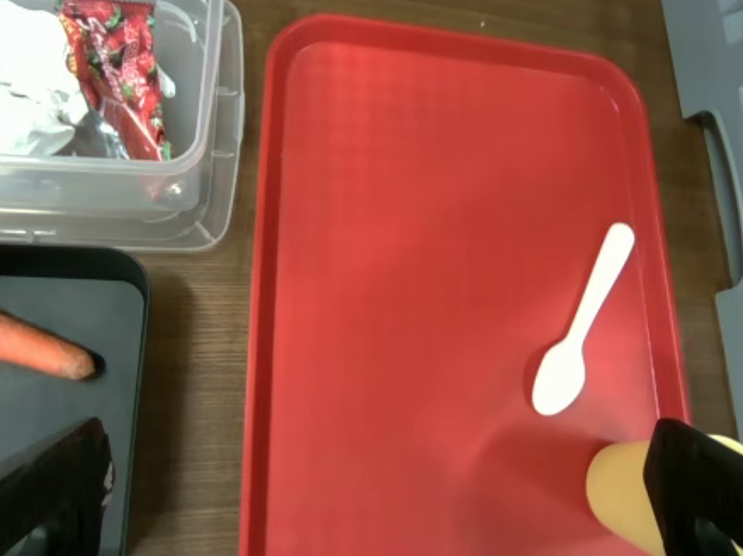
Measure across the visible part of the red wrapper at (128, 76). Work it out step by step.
Real span: about 4.8 cm
Endpoints: (80, 82), (157, 73)
Apparent span = sqrt((157 - 80)^2 + (82 - 73)^2) = 78 px
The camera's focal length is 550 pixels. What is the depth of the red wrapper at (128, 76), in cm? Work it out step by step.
Distance = focal length * real span / apparent span = 550 * 4.8 / 78 = 33.8 cm
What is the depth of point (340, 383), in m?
0.34
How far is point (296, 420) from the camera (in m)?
0.33
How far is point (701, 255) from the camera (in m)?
0.43
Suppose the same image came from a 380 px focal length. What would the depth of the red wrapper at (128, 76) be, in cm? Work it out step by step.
Distance = focal length * real span / apparent span = 380 * 4.8 / 78 = 23.4 cm
